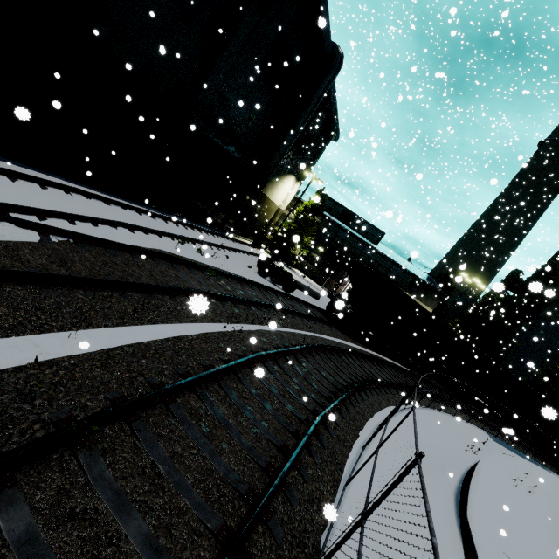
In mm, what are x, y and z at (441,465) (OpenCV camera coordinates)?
(5797, 6672, 10000)

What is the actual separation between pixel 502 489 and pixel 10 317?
15565mm

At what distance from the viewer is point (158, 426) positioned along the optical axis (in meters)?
3.93

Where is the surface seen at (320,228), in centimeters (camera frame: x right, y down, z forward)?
(533, -656, 3591)

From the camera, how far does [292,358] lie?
29.8 ft

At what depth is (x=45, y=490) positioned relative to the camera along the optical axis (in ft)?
8.59

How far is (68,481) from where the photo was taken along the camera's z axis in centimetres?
278

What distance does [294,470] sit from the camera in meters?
4.80

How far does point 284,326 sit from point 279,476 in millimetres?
7824

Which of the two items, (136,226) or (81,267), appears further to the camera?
(136,226)

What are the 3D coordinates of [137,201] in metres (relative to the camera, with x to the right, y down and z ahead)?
(-7.57, -4.17, 14.91)

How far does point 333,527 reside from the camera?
13.8 ft

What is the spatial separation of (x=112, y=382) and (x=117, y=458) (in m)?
1.17

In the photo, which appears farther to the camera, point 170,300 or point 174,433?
point 170,300

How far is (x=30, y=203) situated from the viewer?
6984mm

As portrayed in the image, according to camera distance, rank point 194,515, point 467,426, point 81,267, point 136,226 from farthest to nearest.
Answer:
point 467,426, point 136,226, point 81,267, point 194,515

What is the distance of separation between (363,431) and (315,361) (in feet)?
9.46

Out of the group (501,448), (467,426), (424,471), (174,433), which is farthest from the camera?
(501,448)

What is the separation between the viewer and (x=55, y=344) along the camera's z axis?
421 centimetres

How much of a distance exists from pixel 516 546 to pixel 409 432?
3.49 m

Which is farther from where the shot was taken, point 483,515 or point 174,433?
point 483,515

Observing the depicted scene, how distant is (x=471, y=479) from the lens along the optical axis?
9422 mm

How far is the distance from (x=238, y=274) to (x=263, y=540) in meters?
12.2
